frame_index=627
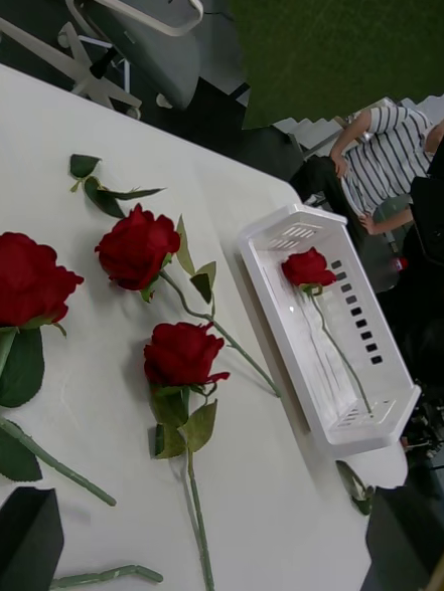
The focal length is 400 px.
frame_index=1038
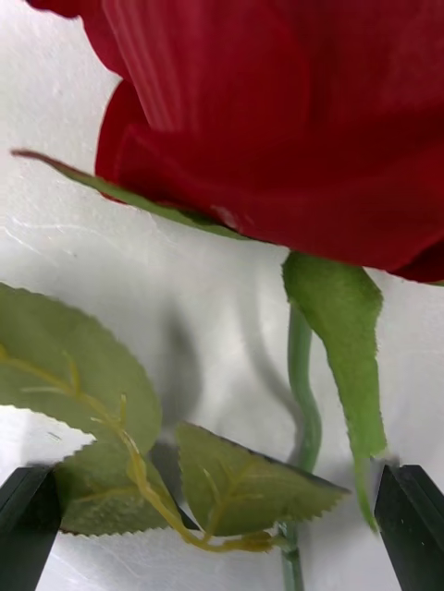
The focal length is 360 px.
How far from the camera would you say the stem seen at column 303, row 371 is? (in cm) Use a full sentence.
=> The estimated depth of the stem seen at column 303, row 371 from the camera is 9.5 cm.
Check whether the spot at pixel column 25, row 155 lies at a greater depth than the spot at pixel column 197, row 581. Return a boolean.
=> False
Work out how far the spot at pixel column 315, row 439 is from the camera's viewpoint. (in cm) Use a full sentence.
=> The spot at pixel column 315, row 439 lies at roughly 10.0 cm from the camera.
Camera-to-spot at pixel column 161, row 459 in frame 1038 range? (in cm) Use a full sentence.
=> The range from the camera to the spot at pixel column 161, row 459 in frame 1038 is 9.8 cm.
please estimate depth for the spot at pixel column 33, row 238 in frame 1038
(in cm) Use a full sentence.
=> The camera's distance to the spot at pixel column 33, row 238 in frame 1038 comes out to 8.6 cm.
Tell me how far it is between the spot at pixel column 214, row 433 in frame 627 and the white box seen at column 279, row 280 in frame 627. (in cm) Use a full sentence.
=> Taking depth into account, the spot at pixel column 214, row 433 in frame 627 and the white box seen at column 279, row 280 in frame 627 are 34.4 cm apart.
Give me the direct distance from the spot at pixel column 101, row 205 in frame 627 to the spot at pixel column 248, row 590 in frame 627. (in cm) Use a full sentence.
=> The spot at pixel column 248, row 590 in frame 627 lies at a distance from the spot at pixel column 101, row 205 in frame 627 of about 43.0 cm.
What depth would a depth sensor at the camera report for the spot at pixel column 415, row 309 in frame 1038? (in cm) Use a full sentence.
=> The spot at pixel column 415, row 309 in frame 1038 has a depth from the camera of 9.2 cm.
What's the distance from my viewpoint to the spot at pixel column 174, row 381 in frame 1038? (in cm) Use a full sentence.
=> The spot at pixel column 174, row 381 in frame 1038 lies at roughly 9.5 cm from the camera.
